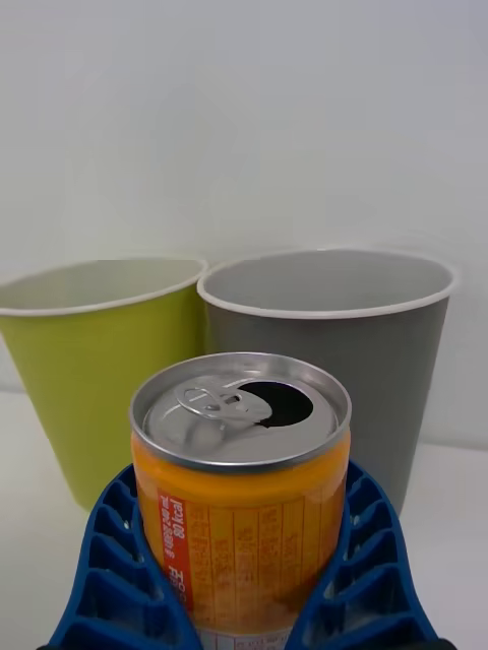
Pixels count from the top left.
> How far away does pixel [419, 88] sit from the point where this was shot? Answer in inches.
Approximately 13.6 in
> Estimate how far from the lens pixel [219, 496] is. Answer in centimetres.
Approximately 8.7 cm
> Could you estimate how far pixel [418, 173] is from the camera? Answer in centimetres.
Approximately 37.0 cm
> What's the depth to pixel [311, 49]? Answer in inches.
Approximately 14.1 in
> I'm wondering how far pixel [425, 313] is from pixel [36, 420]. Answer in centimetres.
Approximately 55.4 cm
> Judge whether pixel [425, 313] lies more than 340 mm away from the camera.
No
